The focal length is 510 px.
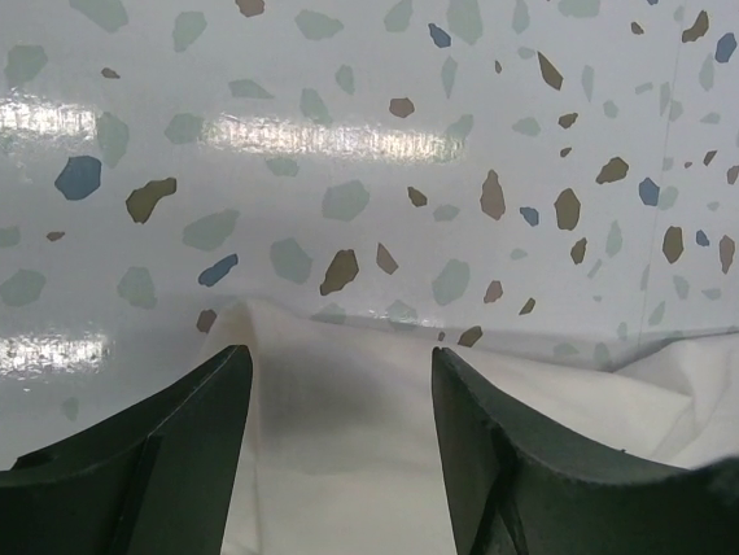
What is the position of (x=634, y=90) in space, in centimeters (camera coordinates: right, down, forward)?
(12.3, -8.7, 23.2)

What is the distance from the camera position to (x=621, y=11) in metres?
0.222

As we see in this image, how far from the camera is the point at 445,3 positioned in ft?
0.638

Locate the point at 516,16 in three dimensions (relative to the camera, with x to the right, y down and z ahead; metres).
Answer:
(0.060, -0.107, 0.205)

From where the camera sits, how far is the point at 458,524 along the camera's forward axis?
4.44 inches

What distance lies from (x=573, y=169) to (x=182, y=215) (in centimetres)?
16.8

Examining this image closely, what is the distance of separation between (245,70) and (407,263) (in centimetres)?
9.5

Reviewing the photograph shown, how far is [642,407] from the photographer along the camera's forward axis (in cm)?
23.9

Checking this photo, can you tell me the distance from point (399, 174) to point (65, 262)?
0.123 m

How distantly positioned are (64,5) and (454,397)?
0.164m

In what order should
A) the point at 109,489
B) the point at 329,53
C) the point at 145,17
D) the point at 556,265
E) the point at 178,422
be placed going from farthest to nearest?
the point at 556,265 > the point at 329,53 > the point at 145,17 > the point at 178,422 > the point at 109,489

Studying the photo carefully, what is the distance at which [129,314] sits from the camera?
17.5cm

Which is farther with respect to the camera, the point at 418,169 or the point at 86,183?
the point at 418,169

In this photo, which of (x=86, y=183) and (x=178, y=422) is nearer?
(x=178, y=422)

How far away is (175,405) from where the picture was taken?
0.097m

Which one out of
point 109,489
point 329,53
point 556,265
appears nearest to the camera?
point 109,489

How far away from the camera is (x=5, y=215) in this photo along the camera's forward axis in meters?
0.158

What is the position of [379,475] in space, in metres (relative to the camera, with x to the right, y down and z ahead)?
(0.004, 0.082, 0.210)

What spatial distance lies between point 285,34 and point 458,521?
0.532ft

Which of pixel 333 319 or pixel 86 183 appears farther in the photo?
pixel 333 319

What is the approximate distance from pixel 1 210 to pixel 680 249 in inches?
11.57

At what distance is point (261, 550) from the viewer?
199 mm

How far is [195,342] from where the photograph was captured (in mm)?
184
